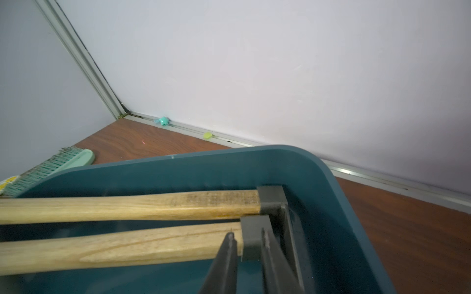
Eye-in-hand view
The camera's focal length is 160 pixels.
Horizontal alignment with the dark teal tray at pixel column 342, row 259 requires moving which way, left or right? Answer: right
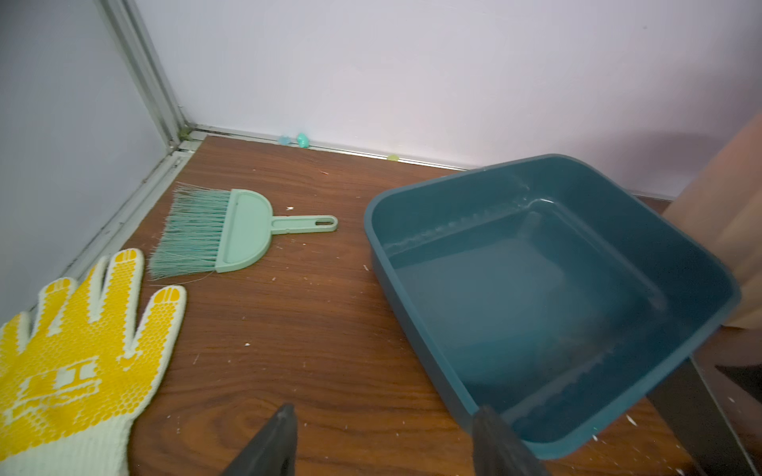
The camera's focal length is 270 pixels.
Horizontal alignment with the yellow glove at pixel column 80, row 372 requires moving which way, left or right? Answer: left
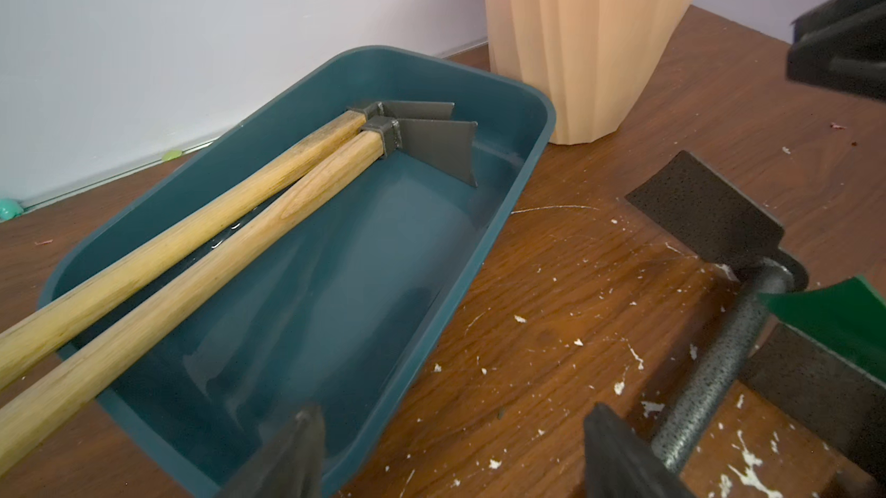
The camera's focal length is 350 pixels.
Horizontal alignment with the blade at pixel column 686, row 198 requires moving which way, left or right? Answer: right
